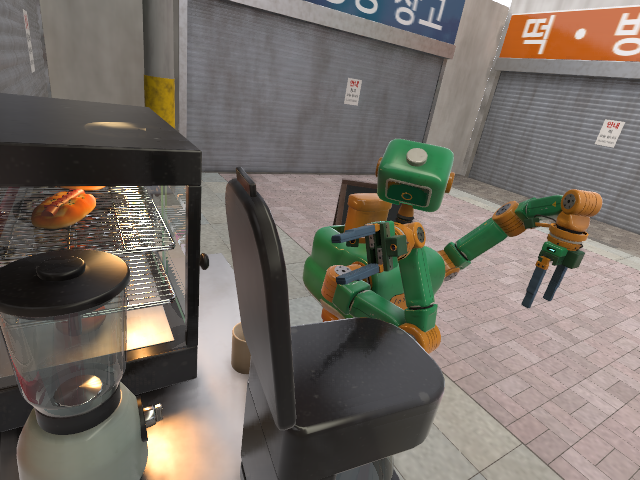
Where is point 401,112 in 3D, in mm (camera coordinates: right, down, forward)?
(1590, -2487, 7149)

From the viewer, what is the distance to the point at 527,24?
714.0 cm

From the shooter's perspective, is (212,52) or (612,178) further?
(612,178)

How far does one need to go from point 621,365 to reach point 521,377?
2.936 ft

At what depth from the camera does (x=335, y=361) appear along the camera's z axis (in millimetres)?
488

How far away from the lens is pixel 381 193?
846 mm

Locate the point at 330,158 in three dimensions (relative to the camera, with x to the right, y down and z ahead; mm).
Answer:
(193, -1497, 6729)

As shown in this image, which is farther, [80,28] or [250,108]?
[250,108]

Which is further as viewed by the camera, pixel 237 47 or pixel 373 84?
pixel 373 84

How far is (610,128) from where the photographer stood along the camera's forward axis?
245.38 inches

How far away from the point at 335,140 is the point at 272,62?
1.733m

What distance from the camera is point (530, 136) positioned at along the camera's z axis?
24.180ft

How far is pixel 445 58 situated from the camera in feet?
23.236

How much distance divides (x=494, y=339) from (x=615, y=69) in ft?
19.782

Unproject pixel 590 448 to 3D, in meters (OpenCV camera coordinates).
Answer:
(1.369, 1.056, 1.855)

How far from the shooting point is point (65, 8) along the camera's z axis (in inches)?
162.87

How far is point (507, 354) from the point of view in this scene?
248.0 cm

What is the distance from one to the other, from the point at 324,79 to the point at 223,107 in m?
1.771

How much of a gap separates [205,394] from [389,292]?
1.518 feet

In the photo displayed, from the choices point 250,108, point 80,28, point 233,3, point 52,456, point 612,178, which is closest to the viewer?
point 52,456

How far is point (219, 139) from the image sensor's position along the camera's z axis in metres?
5.569

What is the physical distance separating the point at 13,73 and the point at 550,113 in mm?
8032

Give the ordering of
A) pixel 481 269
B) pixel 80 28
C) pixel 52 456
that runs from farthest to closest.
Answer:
pixel 80 28 > pixel 481 269 > pixel 52 456
